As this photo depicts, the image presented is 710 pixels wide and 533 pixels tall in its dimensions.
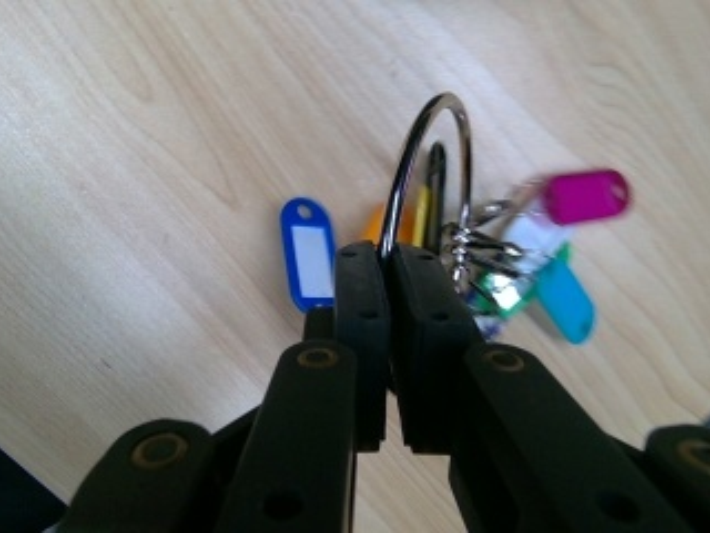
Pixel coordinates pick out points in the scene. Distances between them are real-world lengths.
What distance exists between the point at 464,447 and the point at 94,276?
159 millimetres

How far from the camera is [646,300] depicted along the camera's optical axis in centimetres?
22.8

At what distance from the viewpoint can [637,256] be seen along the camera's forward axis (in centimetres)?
22.2

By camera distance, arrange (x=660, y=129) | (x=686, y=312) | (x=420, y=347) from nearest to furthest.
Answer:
(x=420, y=347) < (x=660, y=129) < (x=686, y=312)

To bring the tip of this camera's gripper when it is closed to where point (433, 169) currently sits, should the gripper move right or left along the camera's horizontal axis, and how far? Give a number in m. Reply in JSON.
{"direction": "right", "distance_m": 0.025}

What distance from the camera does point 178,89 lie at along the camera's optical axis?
17.5 centimetres

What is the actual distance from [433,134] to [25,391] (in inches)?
7.50

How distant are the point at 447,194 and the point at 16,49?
0.17 m

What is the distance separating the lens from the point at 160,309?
0.19 metres

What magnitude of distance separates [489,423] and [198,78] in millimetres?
161

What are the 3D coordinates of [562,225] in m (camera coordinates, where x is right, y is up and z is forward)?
(0.086, 0.017, 0.203)

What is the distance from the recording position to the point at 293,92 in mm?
182

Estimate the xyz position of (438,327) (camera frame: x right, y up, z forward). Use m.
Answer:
(0.014, -0.010, 0.079)

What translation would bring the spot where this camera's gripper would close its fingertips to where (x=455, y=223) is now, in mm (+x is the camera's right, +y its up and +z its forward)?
(35, 24, 86)

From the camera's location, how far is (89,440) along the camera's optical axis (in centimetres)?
19.2

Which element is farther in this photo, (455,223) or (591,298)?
(591,298)

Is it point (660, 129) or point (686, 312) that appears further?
point (686, 312)

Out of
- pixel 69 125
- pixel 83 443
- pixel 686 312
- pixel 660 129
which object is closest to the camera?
pixel 69 125

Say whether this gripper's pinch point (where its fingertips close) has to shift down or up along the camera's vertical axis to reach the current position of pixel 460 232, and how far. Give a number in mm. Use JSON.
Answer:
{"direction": "up", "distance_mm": 20}

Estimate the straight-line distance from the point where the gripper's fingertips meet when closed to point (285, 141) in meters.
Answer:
0.10

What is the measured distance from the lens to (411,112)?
19.2 cm

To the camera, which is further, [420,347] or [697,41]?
[697,41]

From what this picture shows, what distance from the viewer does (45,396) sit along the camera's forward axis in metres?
0.19

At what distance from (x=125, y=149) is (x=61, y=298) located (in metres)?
0.06

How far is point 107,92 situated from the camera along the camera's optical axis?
6.71 inches

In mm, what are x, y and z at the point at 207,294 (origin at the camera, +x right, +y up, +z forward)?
(-59, -11, 190)
